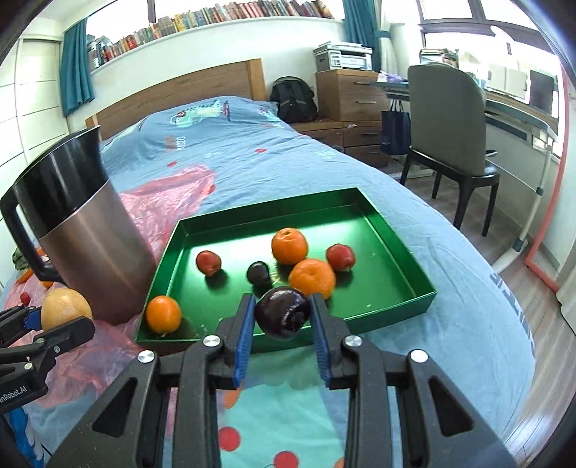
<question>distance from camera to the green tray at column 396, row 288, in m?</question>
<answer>Approximately 0.216 m.</answer>
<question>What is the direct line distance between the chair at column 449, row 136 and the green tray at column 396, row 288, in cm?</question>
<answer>It comes to 85.3 cm.</answer>
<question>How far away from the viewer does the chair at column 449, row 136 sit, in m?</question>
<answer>0.637 m.</answer>
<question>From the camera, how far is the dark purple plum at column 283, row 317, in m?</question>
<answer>About 0.105 m from the camera.</answer>
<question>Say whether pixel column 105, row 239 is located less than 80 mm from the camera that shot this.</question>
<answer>No.</answer>
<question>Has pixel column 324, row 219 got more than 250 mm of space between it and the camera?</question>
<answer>Yes.</answer>
